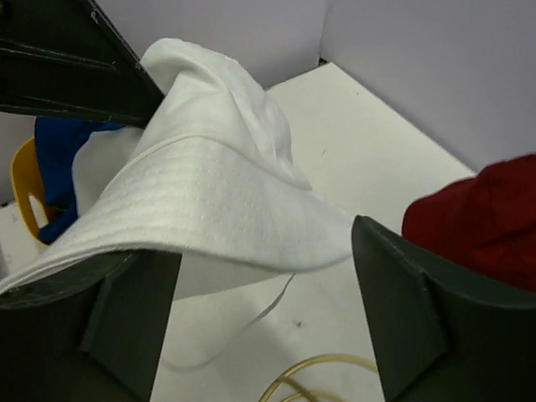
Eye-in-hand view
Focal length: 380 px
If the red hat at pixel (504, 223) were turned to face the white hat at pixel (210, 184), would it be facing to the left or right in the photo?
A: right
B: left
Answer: B: left
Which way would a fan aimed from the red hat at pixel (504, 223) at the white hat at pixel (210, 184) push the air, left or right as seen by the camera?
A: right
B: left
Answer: B: left
